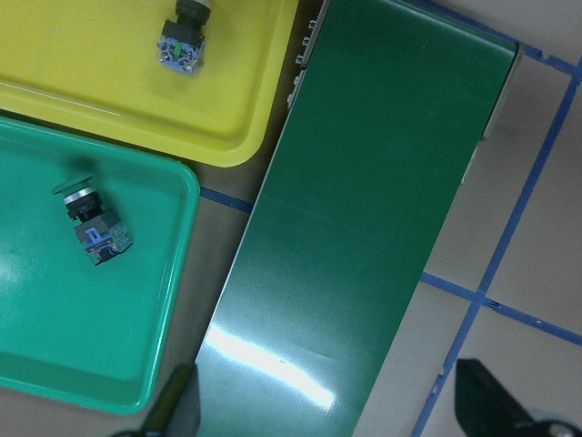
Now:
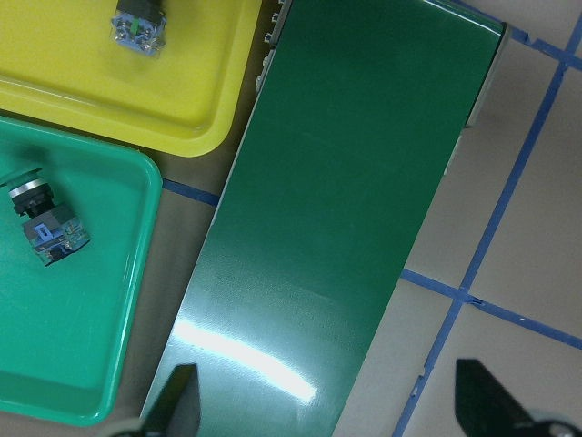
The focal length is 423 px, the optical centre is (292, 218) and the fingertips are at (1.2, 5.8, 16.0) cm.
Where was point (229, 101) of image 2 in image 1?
[262, 117]
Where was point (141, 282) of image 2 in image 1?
[179, 282]
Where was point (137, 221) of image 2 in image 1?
[176, 226]
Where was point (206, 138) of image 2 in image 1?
[240, 150]
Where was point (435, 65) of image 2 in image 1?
[452, 82]
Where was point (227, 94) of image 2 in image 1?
[260, 109]
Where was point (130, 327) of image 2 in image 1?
[168, 324]
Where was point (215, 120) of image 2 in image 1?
[248, 133]
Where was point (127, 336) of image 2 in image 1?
[166, 332]
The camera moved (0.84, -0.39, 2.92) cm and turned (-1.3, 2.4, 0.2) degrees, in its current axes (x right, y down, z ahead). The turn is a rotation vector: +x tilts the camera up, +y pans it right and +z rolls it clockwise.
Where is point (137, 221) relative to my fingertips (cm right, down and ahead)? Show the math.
Match in image 1: (176, 226)
Lens distortion: small
With the camera's turn undone = (176, 226) rotated by (1.3, -2.4, -0.2) degrees = (157, 217)
Shift in x = 157 − 137 = 20 px
Pixels from centre = 157 − 292 = -135 px
Depth = (focal length × move right − pixels from centre × move ahead) / shift = (423 × 0.84 − (-135) × 2.92) / 20 = (355.32 − (-394.2)) / 20 = 749.52 / 20 = 37.5 cm
Right of the camera = (x − centre x) × depth / focal length = (137 − 292) × 37.5 / 423 = -13.7 cm
Down from the camera = (y − centre y) × depth / focal length = (221 − 218) × 37.5 / 423 = 0.3 cm
From the fingertips = (right, down, depth) − fingertips = (-13.7, 0.3, 37.5) − (1.2, 5.8, 16.0) = (-14.9, -5.5, 21.5) cm
Between the fingers? no
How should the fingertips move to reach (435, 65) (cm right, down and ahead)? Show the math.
Match in image 1: (452, 82)
Lens distortion: small
With the camera's turn undone = (452, 82) rotated by (1.3, -2.4, -0.2) degrees = (433, 73)
Shift in y = 73 − 65 = 8 px, too small to triangulate
Depth ≈ 30.7 cm
Right of the camera = (x − centre x) × depth / focal length = (435 − 292) × 30.7 / 423 = 10.4 cm
Down from the camera = (y − centre y) × depth / focal length = (65 − 218) × 30.7 / 423 = -11.1 cm
From the fingertips = (right, down, depth) − fingertips = (10.4, -11.1, 30.7) − (1.2, 5.8, 16.0) = (9.2, -16.9, 14.7) cm
Between the fingers? no
